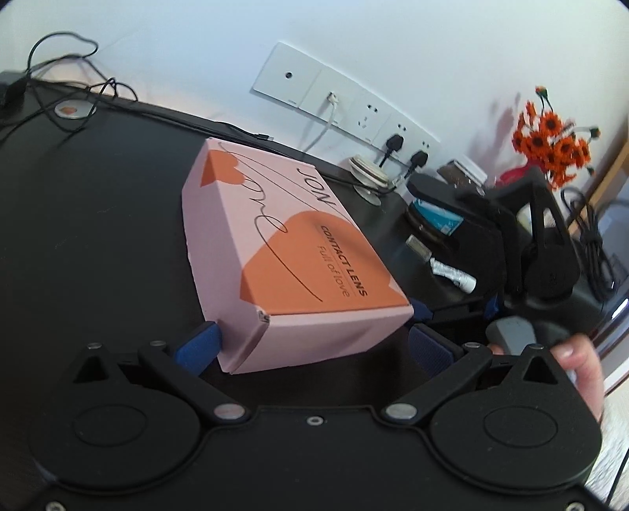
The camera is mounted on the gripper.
lens-to-point at <253, 93> distance: 41 cm
the point at <271, 73> distance from viewpoint: 39 cm
the point at <431, 255> / the point at <91, 211> distance: 47 cm
the point at <91, 211> observed depth: 17 cm
